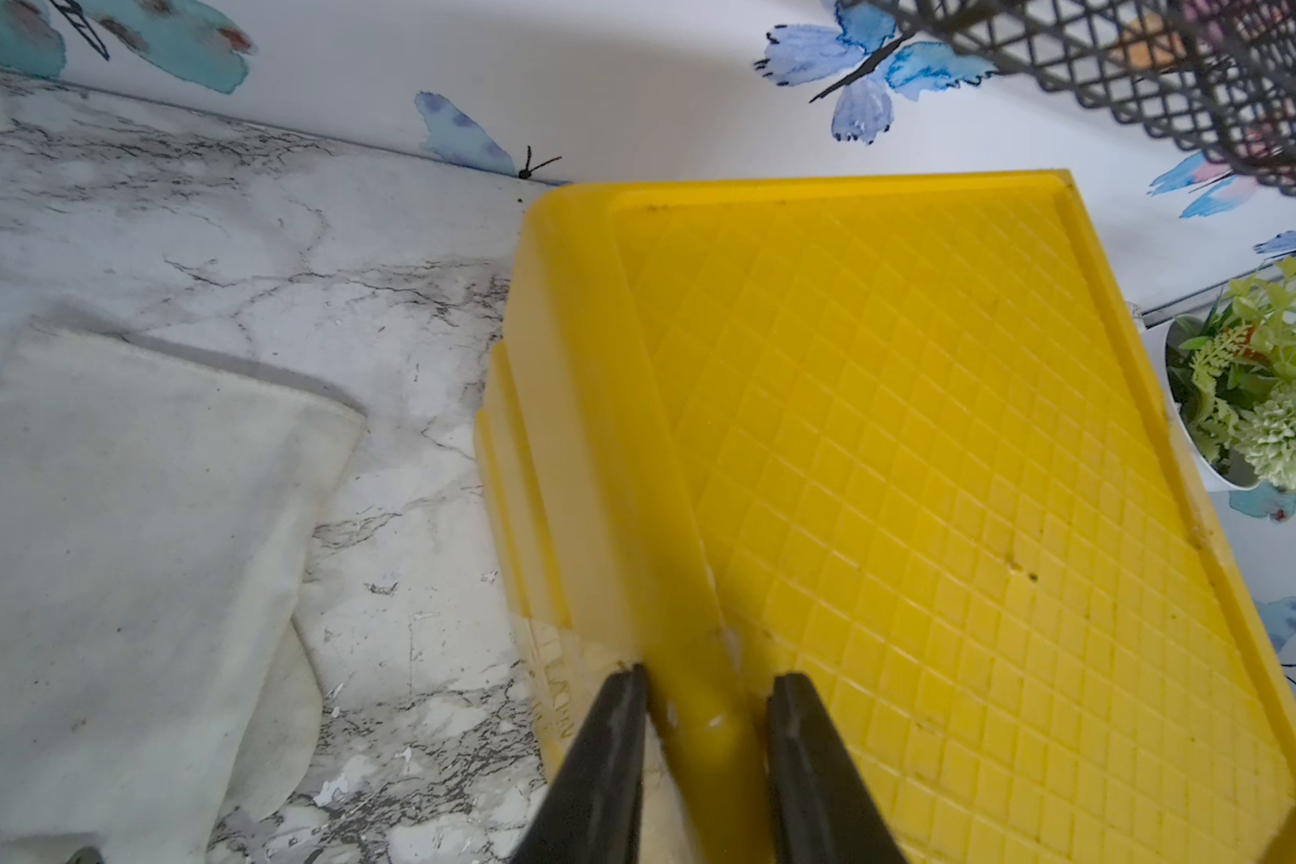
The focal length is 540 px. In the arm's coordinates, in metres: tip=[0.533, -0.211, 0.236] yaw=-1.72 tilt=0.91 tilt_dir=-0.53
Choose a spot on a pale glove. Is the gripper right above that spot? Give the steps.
Pale glove: at (107, 524)
Spot straight below the gripper: (699, 696)
Gap right in the picture ≈ -0.166 m
Gap up in the picture ≈ 0.043 m
Picture right, in the arm's axes = (cos(yaw), sin(yaw)) = (cos(-1.72), sin(-1.72)) = (-0.149, -0.989)
Picture up, in the arm's axes = (-sin(yaw), cos(yaw)) = (0.989, -0.149)
Move = gap right × picture right + gap up × picture up = -0.166 × (-0.149, -0.989) + 0.043 × (0.989, -0.149) = (0.067, 0.158) m
Target = tip + move = (0.533, -0.211) + (0.067, 0.158) = (0.600, -0.053) m
Length of the move = √(0.067² + 0.158²) = 0.172 m
Lined up (within 0.02 m)? 0.172 ≥ 0.02, so no
